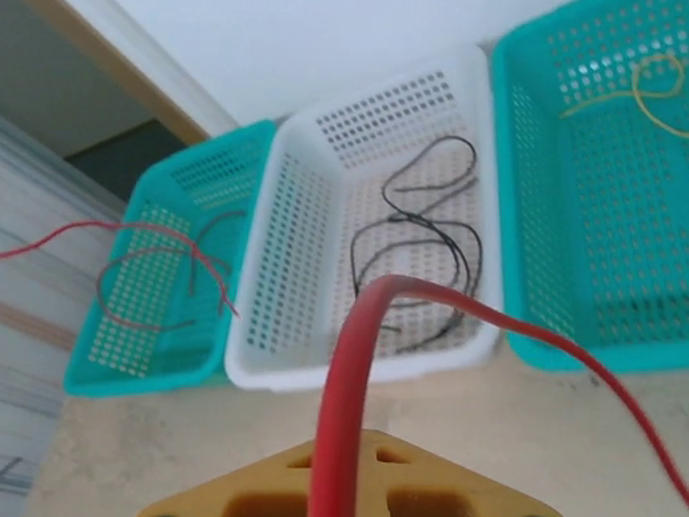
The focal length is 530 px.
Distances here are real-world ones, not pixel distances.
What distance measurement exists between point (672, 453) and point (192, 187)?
67.6 centimetres

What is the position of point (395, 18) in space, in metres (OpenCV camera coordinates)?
(0.063, -0.294, 0.644)

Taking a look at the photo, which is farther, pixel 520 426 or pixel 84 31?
pixel 84 31

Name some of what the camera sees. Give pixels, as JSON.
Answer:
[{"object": "yellow cable", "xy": [605, 96]}]

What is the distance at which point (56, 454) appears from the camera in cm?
74.0

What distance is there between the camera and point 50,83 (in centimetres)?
302.7

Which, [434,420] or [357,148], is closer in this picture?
[434,420]

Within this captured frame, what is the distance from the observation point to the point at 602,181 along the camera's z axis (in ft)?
1.618

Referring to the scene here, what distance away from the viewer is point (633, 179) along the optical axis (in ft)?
1.567

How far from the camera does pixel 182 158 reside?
0.751 meters

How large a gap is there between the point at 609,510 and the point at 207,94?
2.405ft

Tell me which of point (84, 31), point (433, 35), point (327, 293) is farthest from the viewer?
point (84, 31)

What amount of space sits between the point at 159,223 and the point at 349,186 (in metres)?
0.300

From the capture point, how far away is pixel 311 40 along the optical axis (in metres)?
0.692

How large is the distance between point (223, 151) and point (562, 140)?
0.434 m

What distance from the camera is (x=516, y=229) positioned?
0.399 meters

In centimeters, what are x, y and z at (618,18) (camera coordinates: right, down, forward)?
(25.1, -22.0, 47.9)

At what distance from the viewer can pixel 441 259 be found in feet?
1.786
